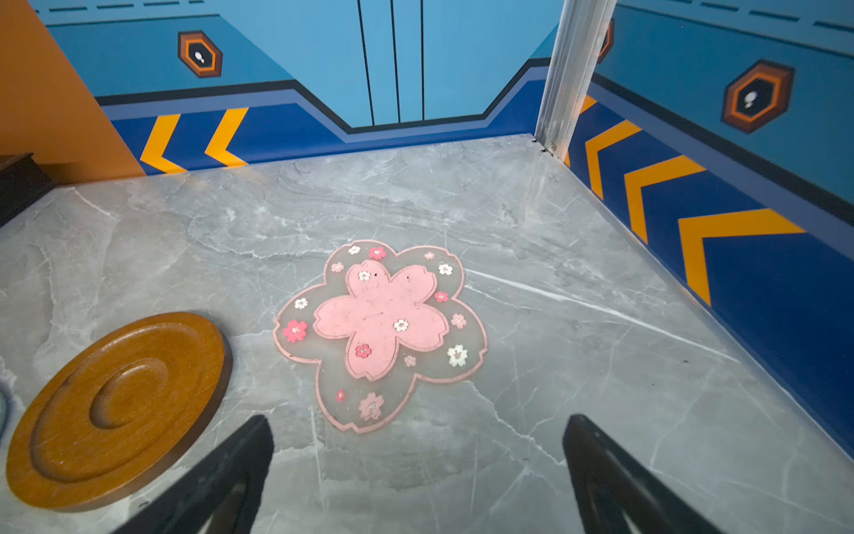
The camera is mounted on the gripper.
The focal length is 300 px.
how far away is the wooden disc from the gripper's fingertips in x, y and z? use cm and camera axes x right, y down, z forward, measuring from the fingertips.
(-18.5, 3.7, 9.2)
